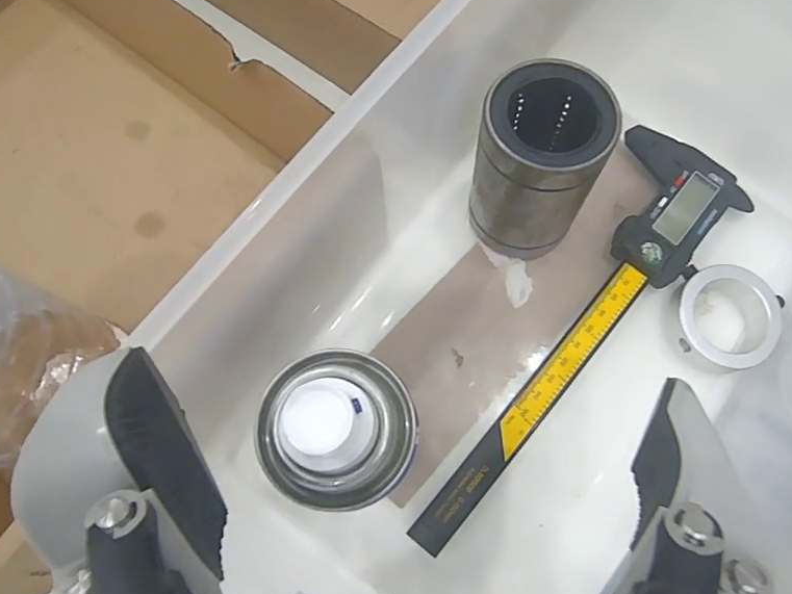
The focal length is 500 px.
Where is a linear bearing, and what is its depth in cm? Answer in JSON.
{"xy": [541, 163], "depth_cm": 17.4}
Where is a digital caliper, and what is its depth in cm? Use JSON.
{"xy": [587, 315], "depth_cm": 22.8}
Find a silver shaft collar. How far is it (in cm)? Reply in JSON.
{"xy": [729, 313], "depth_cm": 23.5}
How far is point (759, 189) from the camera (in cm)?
25.1
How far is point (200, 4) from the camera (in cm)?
28.4
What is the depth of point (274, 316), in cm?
18.4
